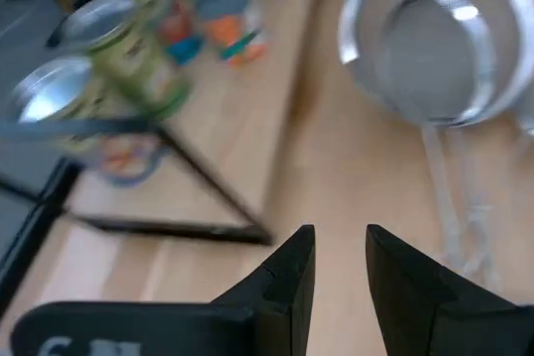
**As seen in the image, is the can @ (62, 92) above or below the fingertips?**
above

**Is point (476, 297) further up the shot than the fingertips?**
no

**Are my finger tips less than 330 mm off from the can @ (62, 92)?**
yes

